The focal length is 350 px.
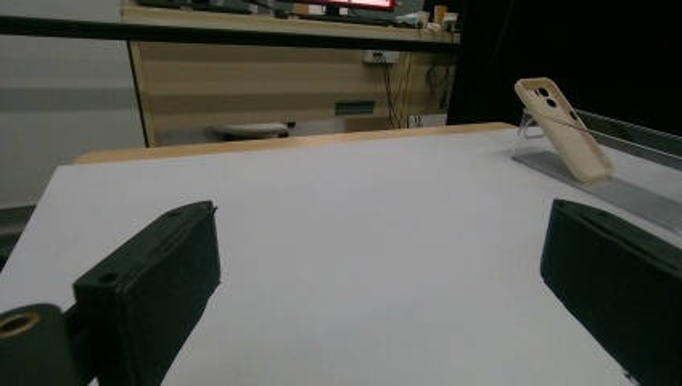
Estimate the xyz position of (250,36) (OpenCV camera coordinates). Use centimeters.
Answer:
(-27.8, -47.7, 105.6)

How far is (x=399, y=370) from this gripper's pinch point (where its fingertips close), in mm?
123

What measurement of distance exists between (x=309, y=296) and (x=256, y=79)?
1.363m

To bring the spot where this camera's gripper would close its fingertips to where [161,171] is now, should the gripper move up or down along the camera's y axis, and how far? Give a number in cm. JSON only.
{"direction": "up", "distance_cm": 3.1}

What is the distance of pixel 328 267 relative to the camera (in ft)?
0.872

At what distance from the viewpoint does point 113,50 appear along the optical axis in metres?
1.168

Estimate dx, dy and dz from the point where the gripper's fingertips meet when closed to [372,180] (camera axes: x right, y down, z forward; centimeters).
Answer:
(2.6, -2.2, 29.3)

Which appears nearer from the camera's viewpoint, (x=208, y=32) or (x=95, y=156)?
(x=95, y=156)

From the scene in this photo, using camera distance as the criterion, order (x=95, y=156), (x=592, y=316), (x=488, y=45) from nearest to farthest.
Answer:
1. (x=592, y=316)
2. (x=95, y=156)
3. (x=488, y=45)

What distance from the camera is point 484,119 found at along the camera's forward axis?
1.563 meters

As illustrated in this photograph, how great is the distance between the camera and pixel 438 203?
371 mm

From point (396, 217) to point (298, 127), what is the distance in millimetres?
1971

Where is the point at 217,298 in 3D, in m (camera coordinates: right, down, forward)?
(-0.081, 0.069, 0.228)

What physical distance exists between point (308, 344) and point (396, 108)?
170.7 centimetres

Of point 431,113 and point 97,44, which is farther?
point 431,113

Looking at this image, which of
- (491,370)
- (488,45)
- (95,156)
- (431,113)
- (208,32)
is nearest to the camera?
(491,370)

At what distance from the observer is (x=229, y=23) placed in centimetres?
127.7

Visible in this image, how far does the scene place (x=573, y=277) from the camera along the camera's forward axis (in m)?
0.084

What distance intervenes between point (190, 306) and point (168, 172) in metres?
0.346

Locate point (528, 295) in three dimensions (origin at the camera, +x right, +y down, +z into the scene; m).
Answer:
(0.137, 0.075, 0.255)

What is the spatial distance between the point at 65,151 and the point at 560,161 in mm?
1497

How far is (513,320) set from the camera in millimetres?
231

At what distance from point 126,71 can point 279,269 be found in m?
1.279

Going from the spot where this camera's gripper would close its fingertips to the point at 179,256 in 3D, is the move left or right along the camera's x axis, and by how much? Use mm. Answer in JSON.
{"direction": "left", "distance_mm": 44}

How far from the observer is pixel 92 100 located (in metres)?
1.201

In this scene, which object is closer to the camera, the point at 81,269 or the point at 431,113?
the point at 81,269

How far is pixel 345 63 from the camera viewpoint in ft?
5.160
